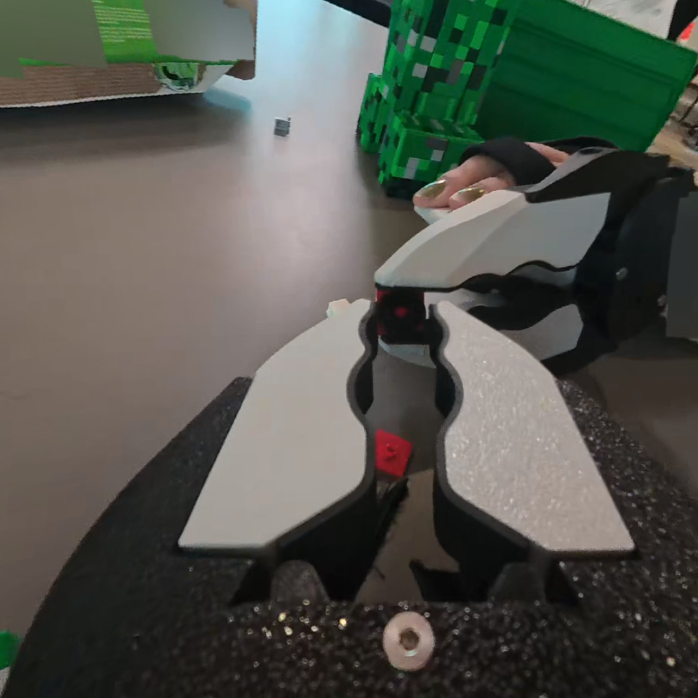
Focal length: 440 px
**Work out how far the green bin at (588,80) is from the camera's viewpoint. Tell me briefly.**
0.376 meters from the camera.

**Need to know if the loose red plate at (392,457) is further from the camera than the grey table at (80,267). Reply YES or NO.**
NO

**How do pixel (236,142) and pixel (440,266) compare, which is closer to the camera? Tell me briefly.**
The closer one is pixel (440,266).

